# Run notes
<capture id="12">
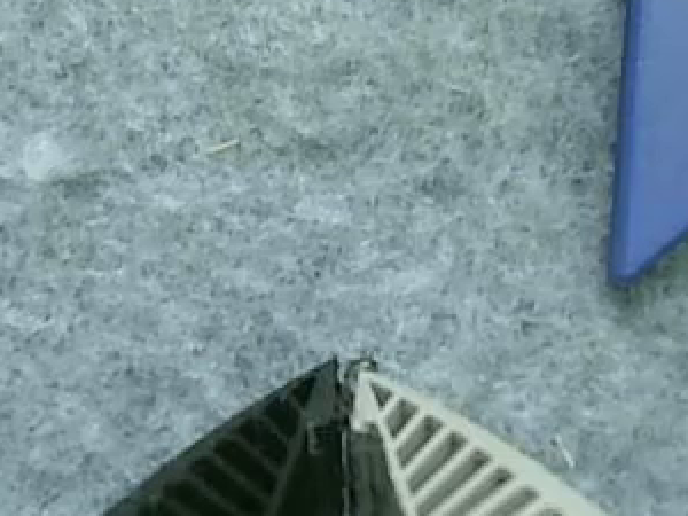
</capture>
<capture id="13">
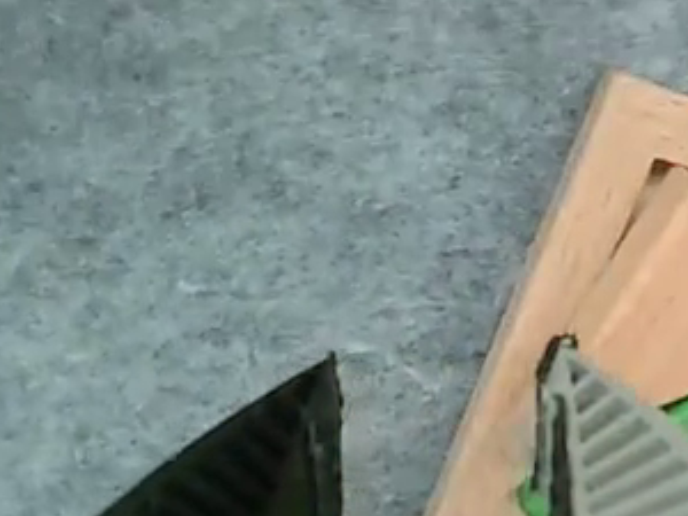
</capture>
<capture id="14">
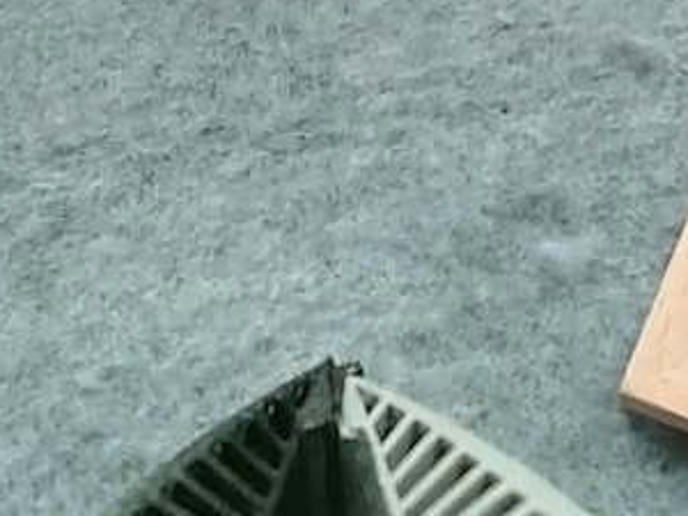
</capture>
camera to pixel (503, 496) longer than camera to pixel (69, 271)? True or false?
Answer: false
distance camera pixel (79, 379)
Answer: 19.6 cm
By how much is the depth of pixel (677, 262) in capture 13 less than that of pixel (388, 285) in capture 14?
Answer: 3.7 cm
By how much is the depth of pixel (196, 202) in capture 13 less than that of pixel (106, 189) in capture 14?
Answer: 4.9 cm
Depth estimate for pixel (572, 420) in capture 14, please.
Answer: 16.9 cm
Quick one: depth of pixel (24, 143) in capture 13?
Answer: 16.3 cm
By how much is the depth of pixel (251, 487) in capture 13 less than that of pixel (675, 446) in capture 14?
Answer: 5.6 cm
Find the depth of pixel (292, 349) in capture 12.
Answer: 13.6 cm
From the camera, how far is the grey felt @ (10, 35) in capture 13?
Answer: 15.9 cm
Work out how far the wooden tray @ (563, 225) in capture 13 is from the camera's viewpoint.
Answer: 15.1 cm
